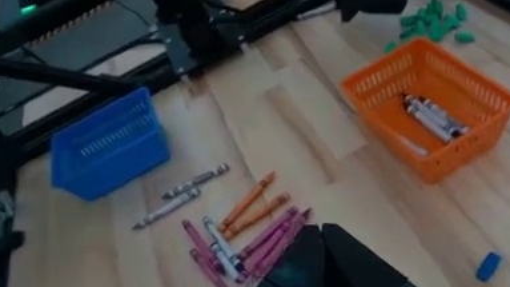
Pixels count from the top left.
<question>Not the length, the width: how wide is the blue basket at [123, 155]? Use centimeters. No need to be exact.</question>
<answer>16 cm</answer>
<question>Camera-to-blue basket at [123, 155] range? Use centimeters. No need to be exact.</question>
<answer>55 cm</answer>
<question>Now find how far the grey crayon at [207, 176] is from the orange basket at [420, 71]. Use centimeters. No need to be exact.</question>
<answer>28 cm</answer>
